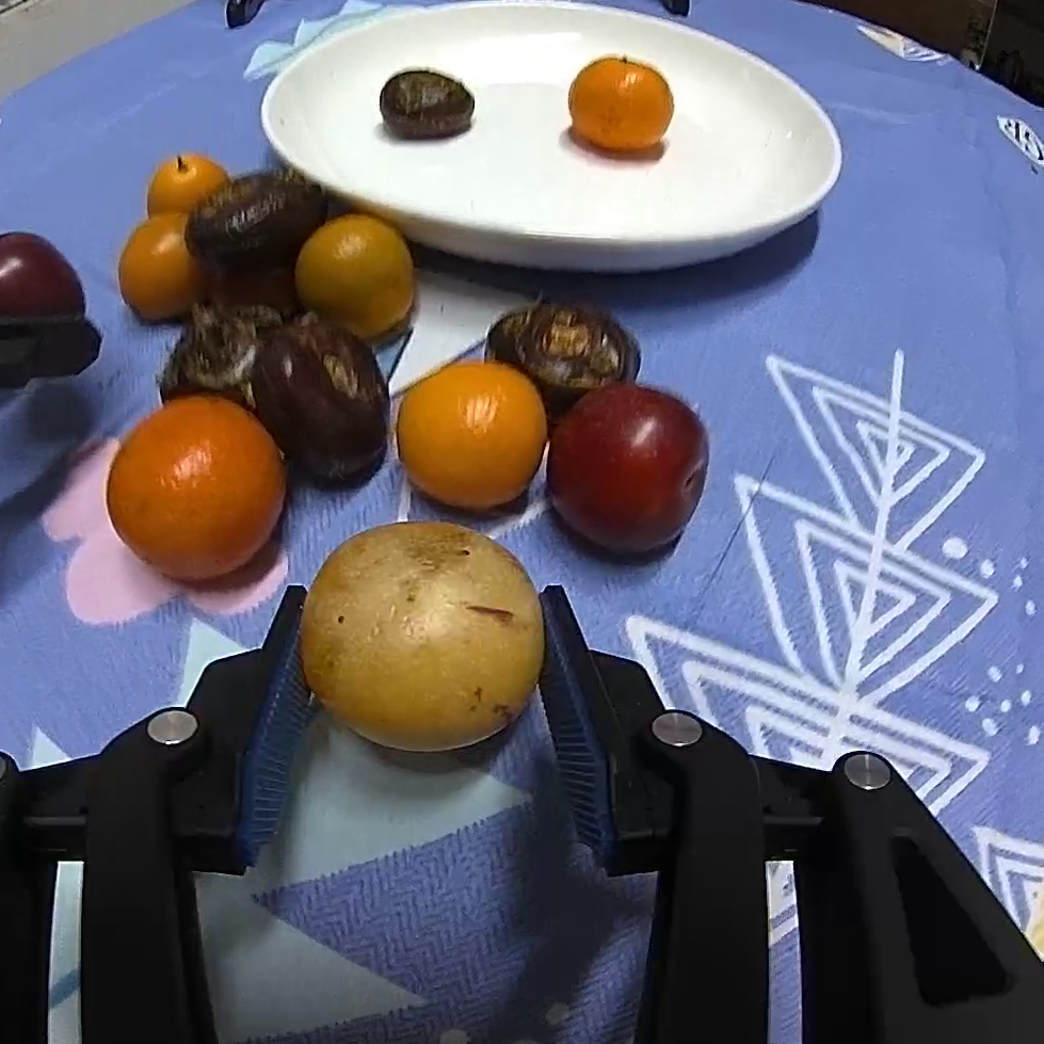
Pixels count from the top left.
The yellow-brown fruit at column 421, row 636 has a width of 40 mm.
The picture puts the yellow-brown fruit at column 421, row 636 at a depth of 96 mm.
